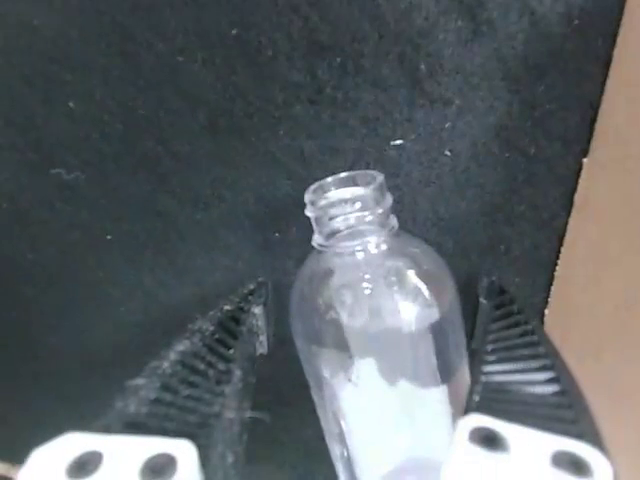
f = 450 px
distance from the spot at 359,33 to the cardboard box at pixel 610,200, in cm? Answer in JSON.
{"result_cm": 8.8}
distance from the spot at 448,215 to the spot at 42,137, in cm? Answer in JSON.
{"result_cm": 11.6}
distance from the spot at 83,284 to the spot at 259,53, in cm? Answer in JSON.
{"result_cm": 8.4}
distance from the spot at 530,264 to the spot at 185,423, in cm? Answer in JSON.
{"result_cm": 11.5}
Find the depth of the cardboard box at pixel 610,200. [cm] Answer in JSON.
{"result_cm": 13.5}
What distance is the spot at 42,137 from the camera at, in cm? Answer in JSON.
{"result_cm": 12.1}
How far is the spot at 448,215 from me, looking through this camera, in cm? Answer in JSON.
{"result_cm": 13.7}
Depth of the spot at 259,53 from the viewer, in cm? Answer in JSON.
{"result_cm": 11.8}
